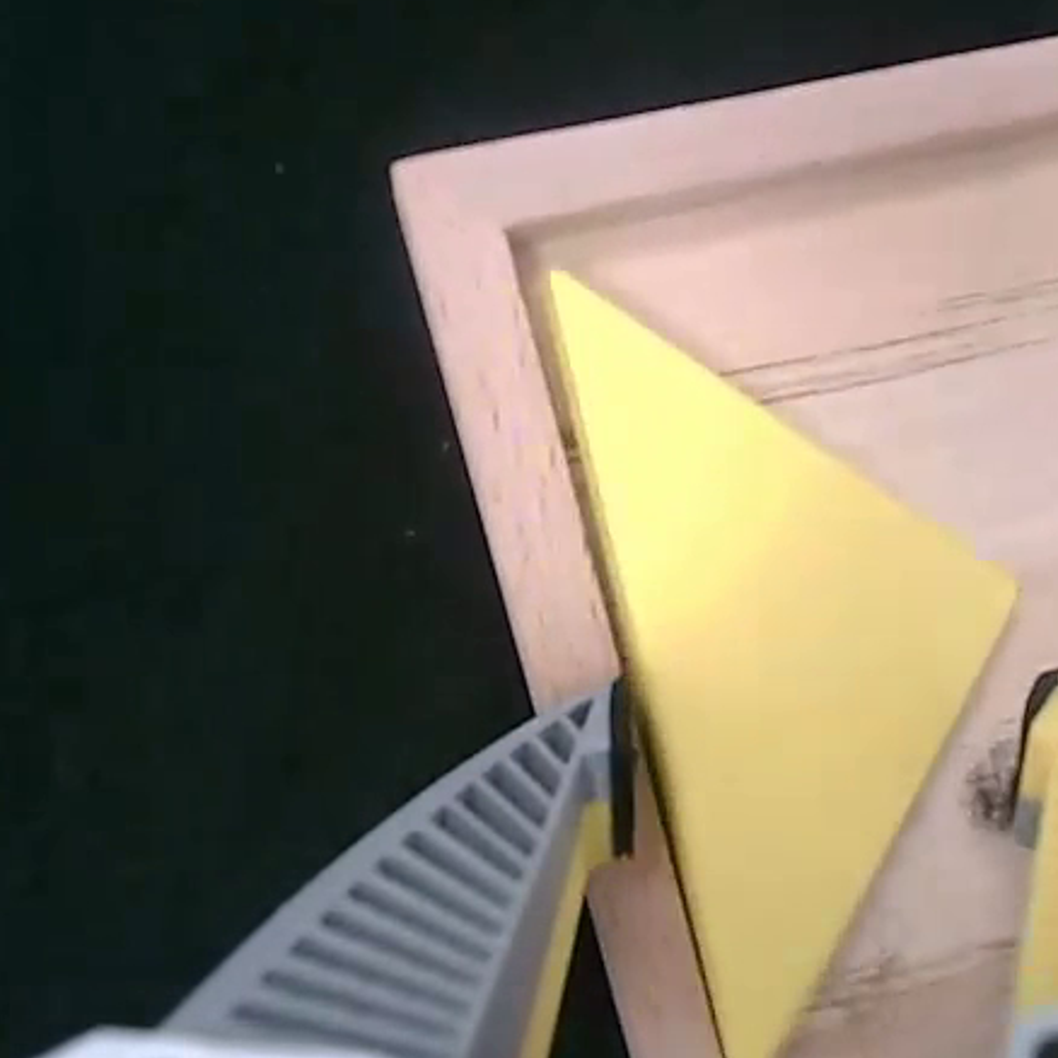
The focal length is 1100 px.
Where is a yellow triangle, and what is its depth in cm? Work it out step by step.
Pixel: (810, 626)
Endpoints: (636, 687), (1013, 592)
Span in the image = √((1013 - 636)² + (687 - 592)²) = 389 px
True span ≈ 4.9 cm
Depth = focal length · true span / span in the image = 1100 · 4.9 / 389 = 13.9 cm
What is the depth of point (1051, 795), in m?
0.112
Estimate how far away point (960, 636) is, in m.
0.137
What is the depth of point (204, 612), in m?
0.120
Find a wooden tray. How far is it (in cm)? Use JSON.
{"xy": [1035, 276], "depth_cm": 14.5}
